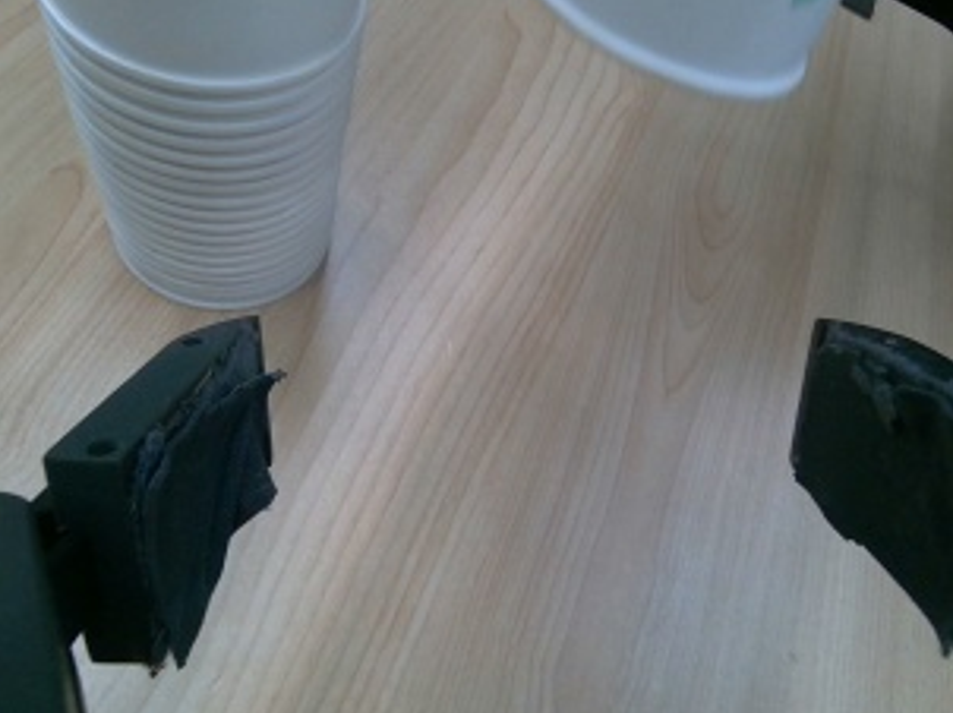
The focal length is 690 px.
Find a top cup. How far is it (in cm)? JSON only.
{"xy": [209, 29], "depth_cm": 13.4}
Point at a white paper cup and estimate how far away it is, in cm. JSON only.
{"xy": [717, 26], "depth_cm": 12.5}
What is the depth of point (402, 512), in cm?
20.8
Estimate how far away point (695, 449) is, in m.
0.244
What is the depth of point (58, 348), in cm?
20.3
